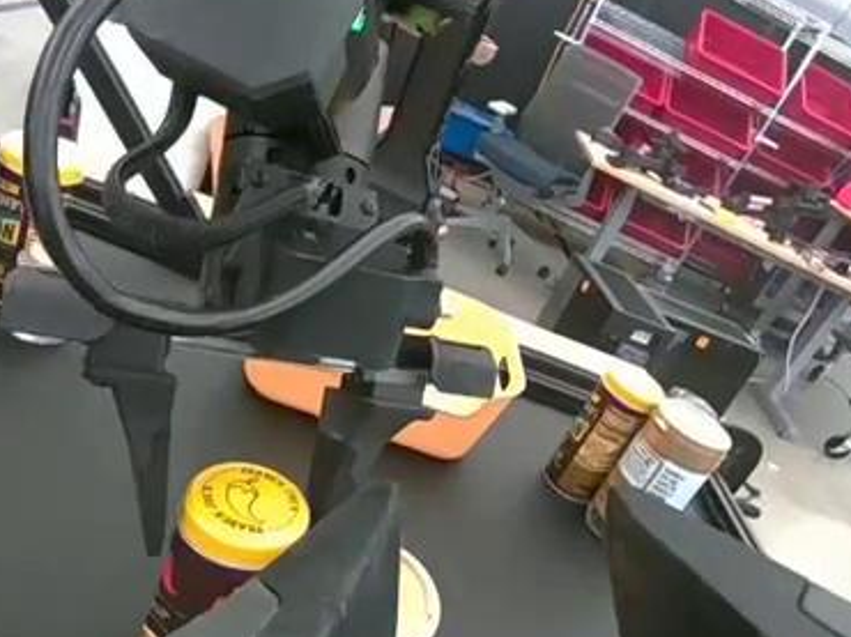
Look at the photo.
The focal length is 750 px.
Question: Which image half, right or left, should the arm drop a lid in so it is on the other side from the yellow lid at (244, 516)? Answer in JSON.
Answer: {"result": "right"}

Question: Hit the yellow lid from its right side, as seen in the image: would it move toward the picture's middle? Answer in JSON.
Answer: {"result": "no"}

